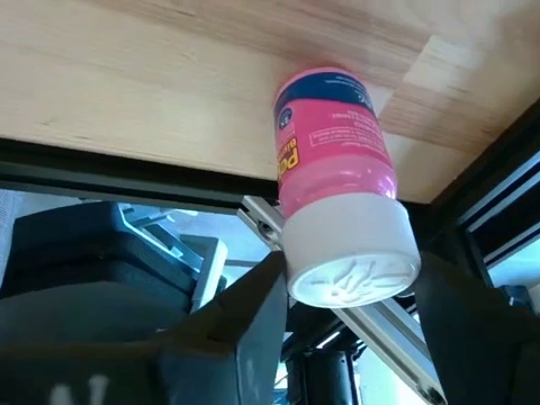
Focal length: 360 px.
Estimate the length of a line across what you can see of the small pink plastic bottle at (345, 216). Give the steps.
Actual size: about 8.0 cm
Edges: (327, 68), (357, 303)
Apparent size = sqrt((357 - 327)^2 + (303 - 68)^2) = 237 px
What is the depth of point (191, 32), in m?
0.121
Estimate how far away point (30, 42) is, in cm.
11.7
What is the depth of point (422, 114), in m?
0.160
